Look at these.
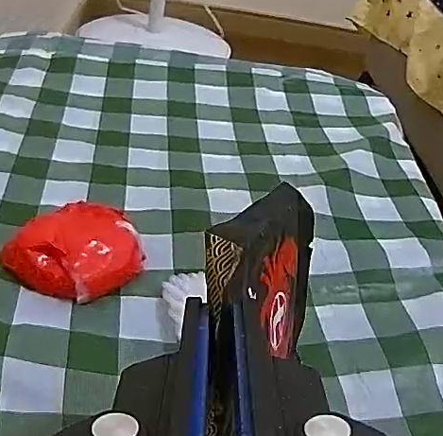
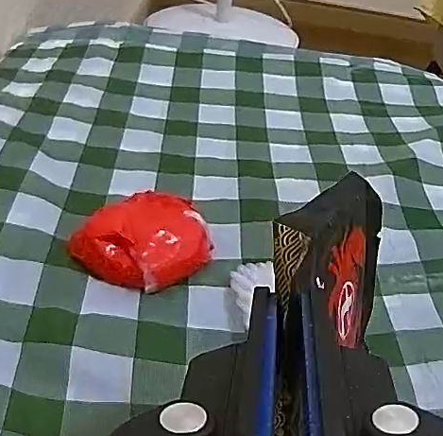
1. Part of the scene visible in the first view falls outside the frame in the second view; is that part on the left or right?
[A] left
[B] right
[B]
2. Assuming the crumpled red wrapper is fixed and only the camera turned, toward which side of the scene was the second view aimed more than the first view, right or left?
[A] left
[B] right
[A]
